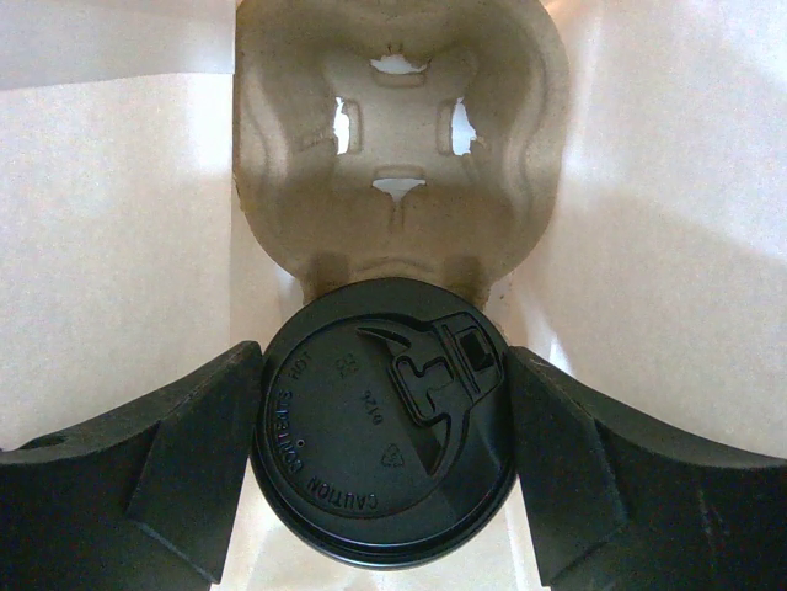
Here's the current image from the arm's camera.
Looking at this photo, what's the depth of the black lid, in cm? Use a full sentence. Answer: The black lid is at a depth of 12.7 cm.
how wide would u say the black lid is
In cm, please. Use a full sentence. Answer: The true width of the black lid is 6.8 cm.
